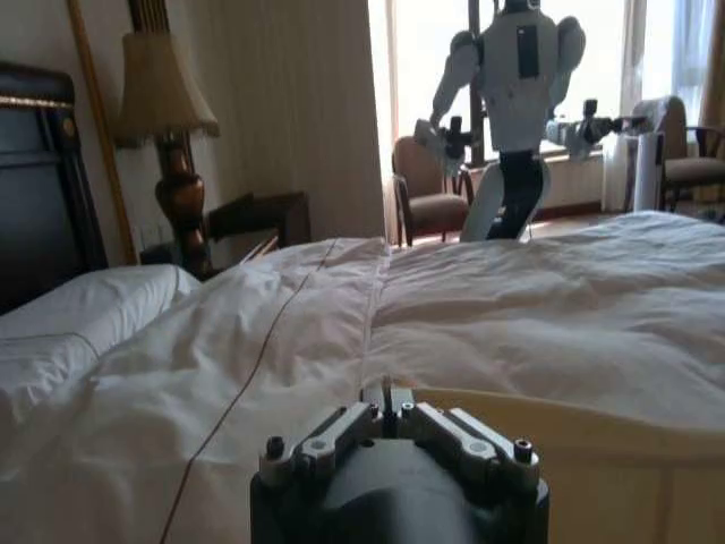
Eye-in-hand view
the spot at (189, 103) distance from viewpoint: 1.57 m
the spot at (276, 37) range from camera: 2.92 m
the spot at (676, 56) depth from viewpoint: 3.74 m
